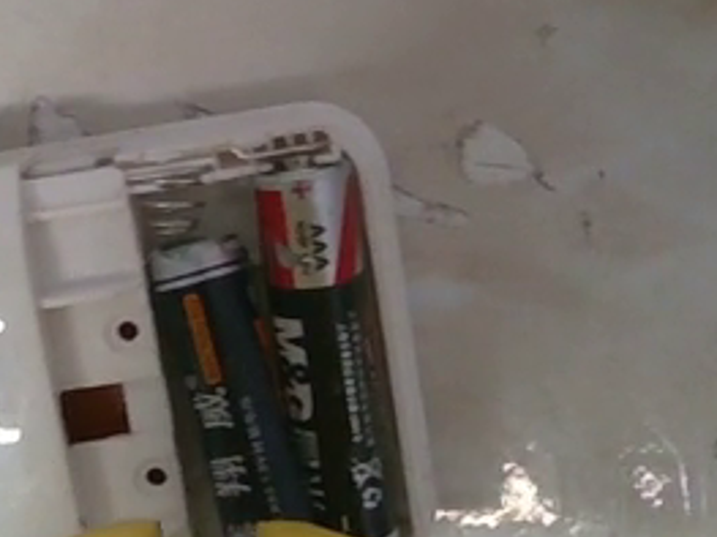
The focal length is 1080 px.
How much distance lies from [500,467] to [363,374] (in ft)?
0.082

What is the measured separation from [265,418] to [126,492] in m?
0.016

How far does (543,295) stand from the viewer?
0.123 m

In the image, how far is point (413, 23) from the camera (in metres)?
0.115

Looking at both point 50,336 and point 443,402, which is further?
point 443,402

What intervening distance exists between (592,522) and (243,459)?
4.4cm

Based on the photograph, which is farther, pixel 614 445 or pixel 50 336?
pixel 614 445

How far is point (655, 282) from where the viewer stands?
12.4cm

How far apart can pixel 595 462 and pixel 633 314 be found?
1.8 centimetres

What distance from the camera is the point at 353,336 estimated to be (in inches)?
4.35

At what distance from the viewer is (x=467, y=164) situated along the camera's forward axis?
0.119m

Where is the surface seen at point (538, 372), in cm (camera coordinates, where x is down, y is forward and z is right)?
(1.1, 12.5, 2.0)

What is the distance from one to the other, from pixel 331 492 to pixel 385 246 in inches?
1.02

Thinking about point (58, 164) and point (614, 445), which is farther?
point (614, 445)

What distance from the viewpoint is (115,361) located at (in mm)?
106

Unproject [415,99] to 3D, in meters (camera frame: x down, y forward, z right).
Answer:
(-0.018, 0.117, 0.006)

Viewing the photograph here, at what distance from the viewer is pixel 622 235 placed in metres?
0.122

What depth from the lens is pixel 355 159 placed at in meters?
0.112

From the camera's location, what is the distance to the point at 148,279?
0.345 feet

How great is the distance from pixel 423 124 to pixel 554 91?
1.4 cm

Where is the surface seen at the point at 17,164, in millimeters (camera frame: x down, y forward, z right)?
(-10, 104, -34)
